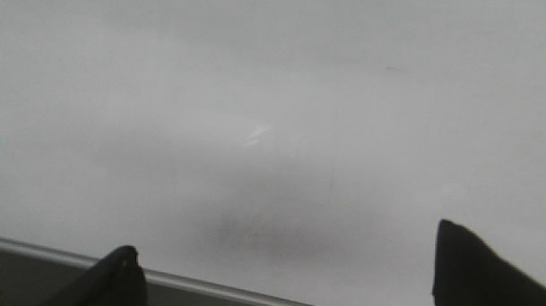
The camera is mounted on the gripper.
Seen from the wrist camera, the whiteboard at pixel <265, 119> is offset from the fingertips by 1.7 cm left.
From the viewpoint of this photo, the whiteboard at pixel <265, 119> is 29.6 cm away.
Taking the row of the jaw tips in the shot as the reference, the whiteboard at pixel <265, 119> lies above it.
